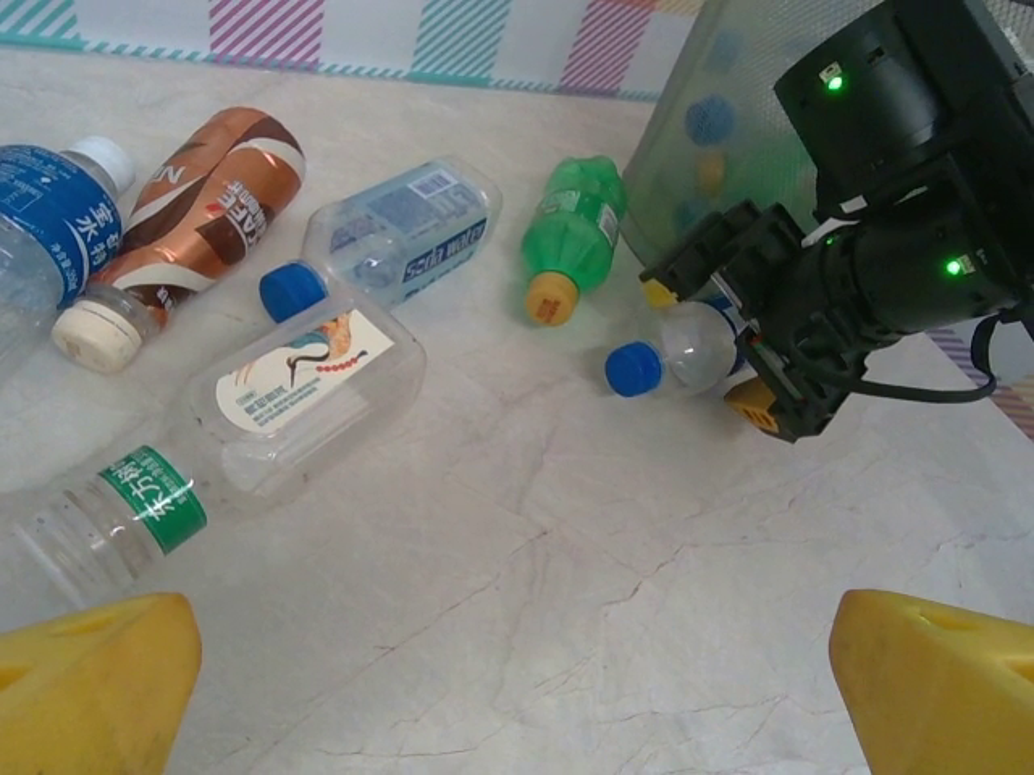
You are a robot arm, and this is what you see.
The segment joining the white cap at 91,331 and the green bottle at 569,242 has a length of 25.9 cm.
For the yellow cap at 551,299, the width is 2.9 cm.
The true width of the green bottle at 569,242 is 5.5 cm.
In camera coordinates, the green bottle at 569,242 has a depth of 39.4 cm.
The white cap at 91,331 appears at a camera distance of 27.3 cm.
